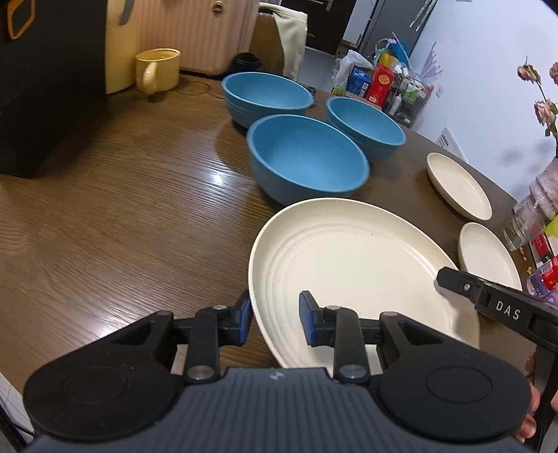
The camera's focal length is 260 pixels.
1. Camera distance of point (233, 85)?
Point (233, 85) sits about 0.398 m away.
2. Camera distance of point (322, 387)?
Point (322, 387) sits about 0.054 m away.
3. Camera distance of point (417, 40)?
Point (417, 40) sits about 2.025 m away.
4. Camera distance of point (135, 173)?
Point (135, 173) sits about 0.311 m away.
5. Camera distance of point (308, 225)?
Point (308, 225) sits about 0.212 m away.
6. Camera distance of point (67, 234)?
Point (67, 234) sits about 0.235 m away.
